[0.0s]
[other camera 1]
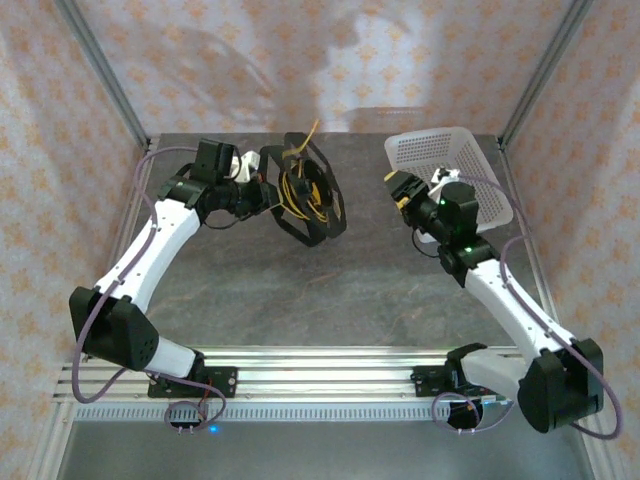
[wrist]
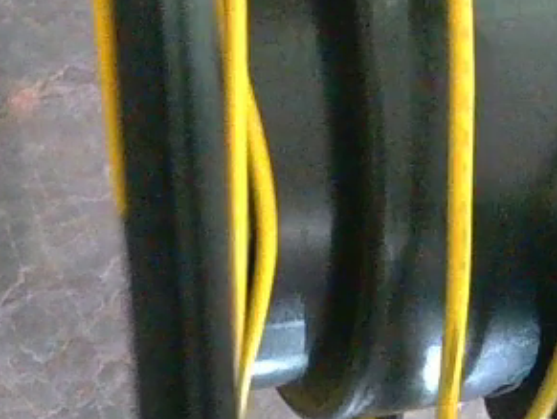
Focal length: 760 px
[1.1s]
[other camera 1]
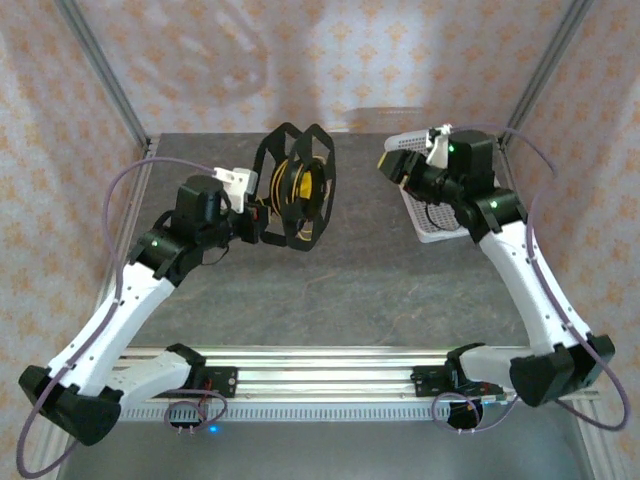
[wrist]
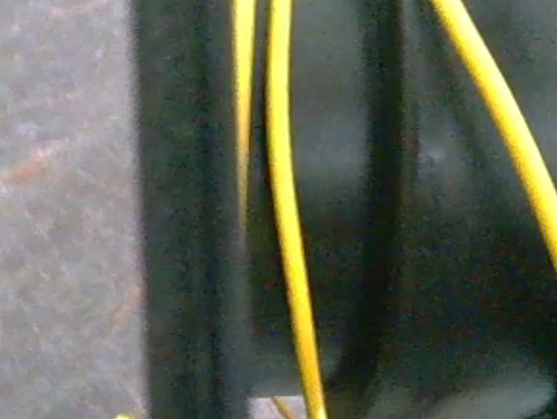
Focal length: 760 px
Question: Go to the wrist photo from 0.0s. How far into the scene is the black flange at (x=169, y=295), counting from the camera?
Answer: 4.4 centimeters

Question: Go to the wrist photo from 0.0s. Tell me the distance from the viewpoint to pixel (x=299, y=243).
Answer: 10.2 centimeters

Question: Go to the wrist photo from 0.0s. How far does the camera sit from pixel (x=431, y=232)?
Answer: 10.2 centimeters

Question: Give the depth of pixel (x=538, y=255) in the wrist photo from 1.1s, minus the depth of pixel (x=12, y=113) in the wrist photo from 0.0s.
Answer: -21.5 centimeters

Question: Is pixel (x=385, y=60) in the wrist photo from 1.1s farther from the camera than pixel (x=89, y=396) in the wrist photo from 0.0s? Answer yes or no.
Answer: no

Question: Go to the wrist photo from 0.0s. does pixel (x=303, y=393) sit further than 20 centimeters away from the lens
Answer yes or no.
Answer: no

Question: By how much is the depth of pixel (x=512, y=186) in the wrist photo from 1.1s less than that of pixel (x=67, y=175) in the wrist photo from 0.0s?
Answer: 23.6 centimeters

